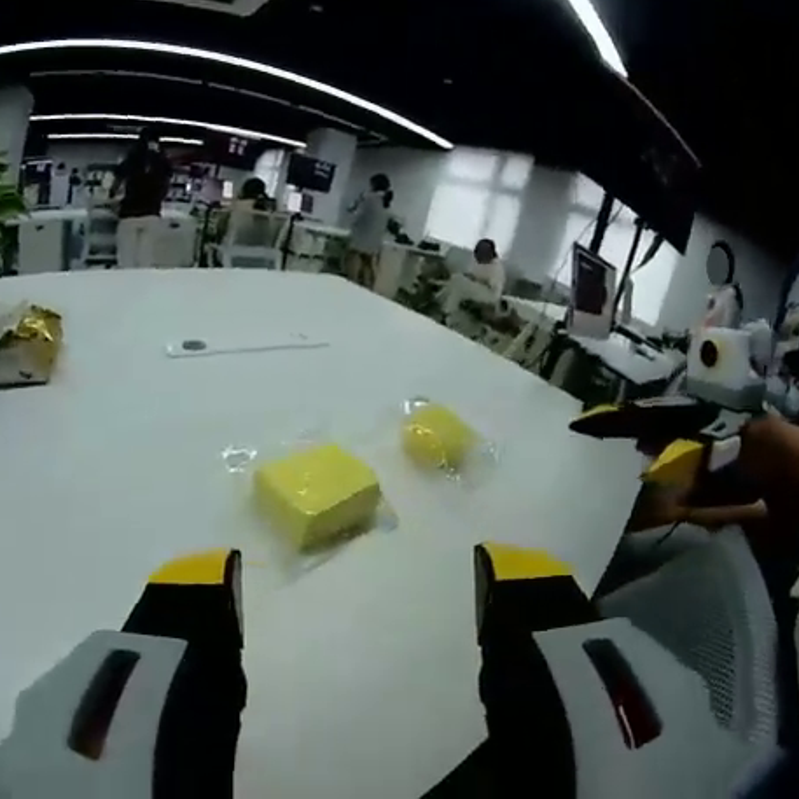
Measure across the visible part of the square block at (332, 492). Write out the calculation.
True span ≈ 10.1 cm
Edge pixels: (264, 517), (376, 477)
Span in the image = √((376 − 264)² + (517 − 477)²) = 119 px
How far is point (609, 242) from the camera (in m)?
3.646
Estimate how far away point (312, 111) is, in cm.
488.0
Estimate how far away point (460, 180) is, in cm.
496.2
